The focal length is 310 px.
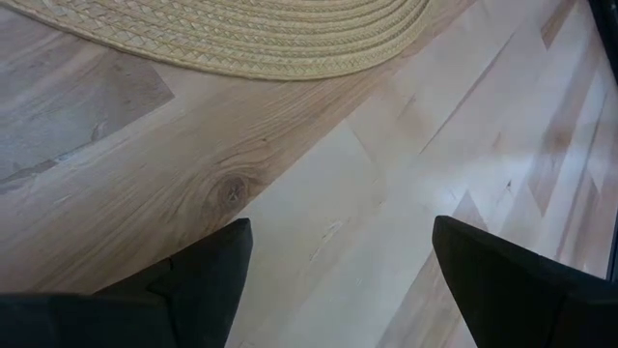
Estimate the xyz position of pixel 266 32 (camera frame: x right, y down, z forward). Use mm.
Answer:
(-18, -57, 122)

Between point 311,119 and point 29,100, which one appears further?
point 311,119

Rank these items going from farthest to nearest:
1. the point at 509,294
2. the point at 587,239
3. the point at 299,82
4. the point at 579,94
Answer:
the point at 579,94, the point at 587,239, the point at 299,82, the point at 509,294

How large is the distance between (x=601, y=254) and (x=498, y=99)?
0.811 ft

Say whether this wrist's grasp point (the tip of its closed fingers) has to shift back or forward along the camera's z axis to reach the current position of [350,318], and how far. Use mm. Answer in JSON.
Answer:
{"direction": "forward", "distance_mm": 21}

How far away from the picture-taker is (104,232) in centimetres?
8.6

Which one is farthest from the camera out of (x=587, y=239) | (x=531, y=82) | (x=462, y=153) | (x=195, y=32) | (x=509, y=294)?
(x=587, y=239)

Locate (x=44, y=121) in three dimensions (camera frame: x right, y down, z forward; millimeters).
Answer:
(-70, -15, 81)

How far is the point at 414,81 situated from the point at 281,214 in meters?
0.11

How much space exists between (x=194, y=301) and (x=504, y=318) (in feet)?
0.23

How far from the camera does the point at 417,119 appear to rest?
0.572 feet

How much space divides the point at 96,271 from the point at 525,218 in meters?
0.27

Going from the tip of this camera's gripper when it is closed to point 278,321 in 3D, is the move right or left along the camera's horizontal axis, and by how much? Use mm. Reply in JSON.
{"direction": "left", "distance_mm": 22}

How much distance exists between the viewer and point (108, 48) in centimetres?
9.1

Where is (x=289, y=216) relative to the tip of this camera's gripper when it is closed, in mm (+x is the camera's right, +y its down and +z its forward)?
(-19, -4, 10)

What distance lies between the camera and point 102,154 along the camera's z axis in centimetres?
8.7

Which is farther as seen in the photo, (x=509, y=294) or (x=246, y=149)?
(x=246, y=149)

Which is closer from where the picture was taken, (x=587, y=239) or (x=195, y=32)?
(x=195, y=32)

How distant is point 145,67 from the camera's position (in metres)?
0.10

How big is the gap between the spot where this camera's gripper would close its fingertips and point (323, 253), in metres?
0.02

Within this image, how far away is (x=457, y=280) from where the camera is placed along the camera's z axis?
90 millimetres

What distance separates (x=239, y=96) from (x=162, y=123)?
0.03 meters

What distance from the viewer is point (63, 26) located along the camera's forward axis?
85 millimetres

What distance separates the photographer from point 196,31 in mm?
106

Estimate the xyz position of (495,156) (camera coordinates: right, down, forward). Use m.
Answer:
(0.132, -0.015, 0.222)

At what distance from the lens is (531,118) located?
26.9 cm
